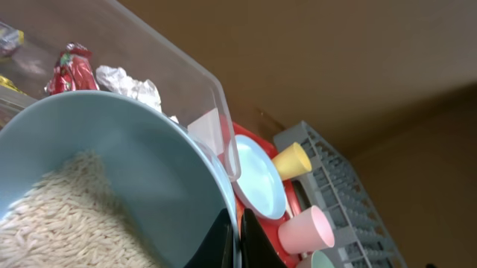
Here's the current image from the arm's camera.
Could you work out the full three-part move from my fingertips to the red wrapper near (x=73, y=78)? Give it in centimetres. Left: 18.0 cm / up: 1.3 cm / forward: 19.1 cm.
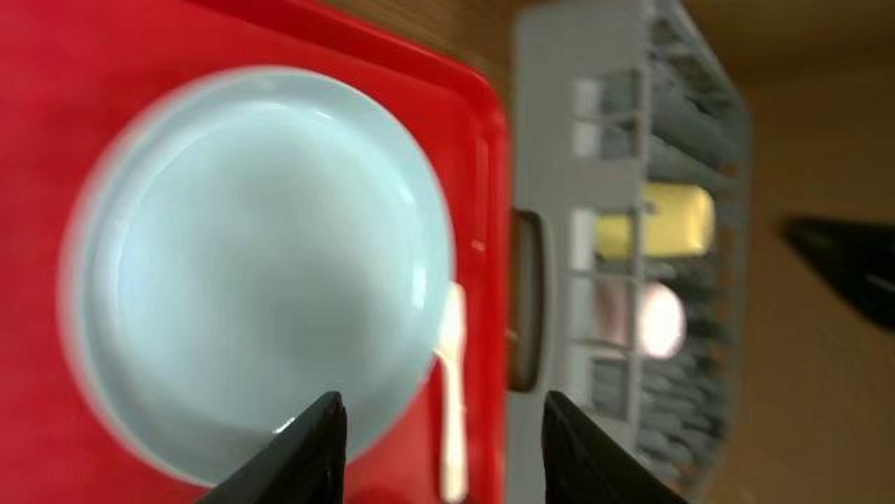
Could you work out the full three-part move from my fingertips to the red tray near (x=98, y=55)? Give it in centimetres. Left: 12.2 cm / up: 6.5 cm / forward: 10.1 cm.
